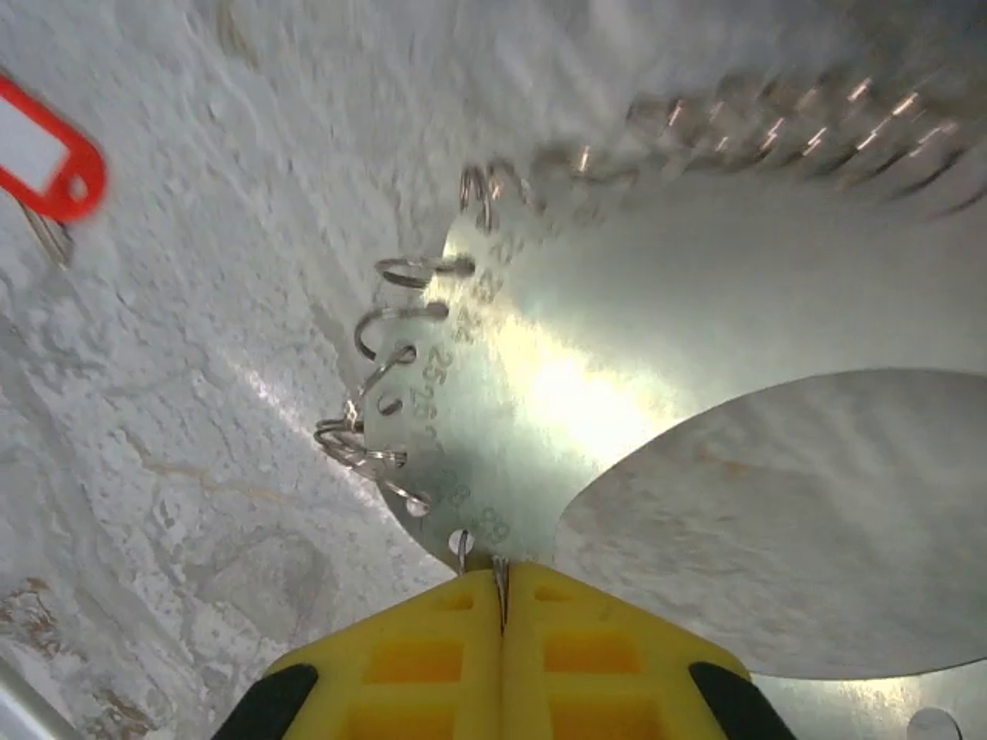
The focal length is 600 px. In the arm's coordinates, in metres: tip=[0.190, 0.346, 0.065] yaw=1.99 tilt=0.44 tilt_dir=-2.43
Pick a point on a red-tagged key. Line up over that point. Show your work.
Red-tagged key: pixel (53, 170)
Where the gripper would land: (524, 529)
Offset right in the picture: about -0.115 m
Offset up in the picture: about 0.085 m
Picture right, in the arm's axes = (cos(yaw), sin(yaw)) = (cos(1.99), sin(1.99)) = (-0.407, 0.913)
Picture up, in the arm's axes = (-sin(yaw), cos(yaw)) = (-0.913, -0.407)
Move = offset right * picture right + offset up * picture up = -0.115 * (-0.407, 0.913) + 0.085 * (-0.913, -0.407) = (-0.031, -0.140) m
New position = tip + move = (0.190, 0.346) + (-0.031, -0.140) = (0.159, 0.206) m
Distance to move = sqrt((-0.031)^2 + (-0.140)^2) = 0.143 m
Lined up to begin with (within 0.02 m)? 0.143 >= 0.02, so no
